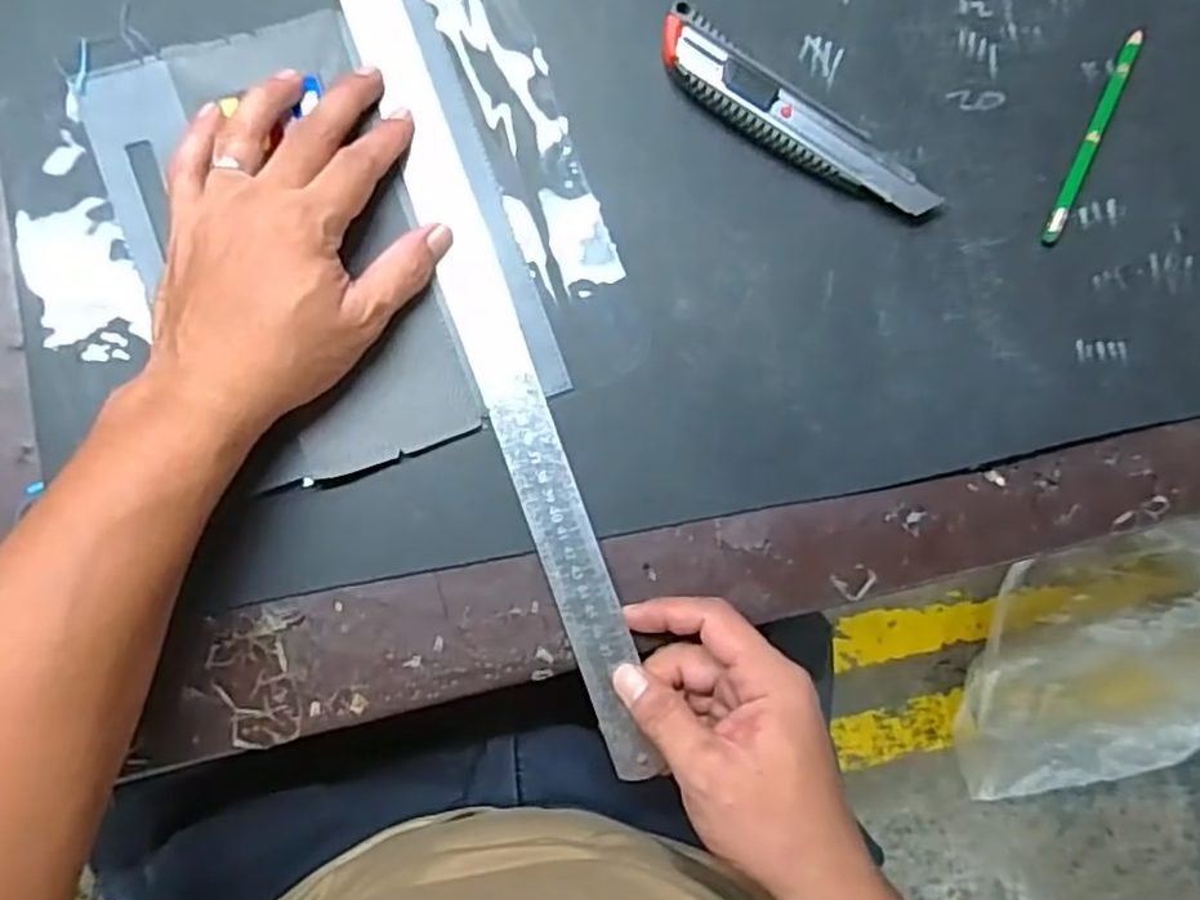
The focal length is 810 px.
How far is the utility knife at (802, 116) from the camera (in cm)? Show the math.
Edges: (662, 28), (919, 217)
Actual size across the view: about 16.5 cm
Size in pixels = sqrt((919 - 662)^2 + (217 - 28)^2) = 319 px
Depth = focal length * actual size / size in pixels = 810 * 16.5 / 319 = 41.9 cm
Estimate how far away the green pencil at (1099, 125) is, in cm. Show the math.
Edges: (1139, 30), (1046, 246)
Actual size across the view: about 12.8 cm
Size in pixels = sqrt((1139 - 1046)^2 + (246 - 30)^2) = 235 px
Depth = focal length * actual size / size in pixels = 810 * 12.8 / 235 = 44.1 cm
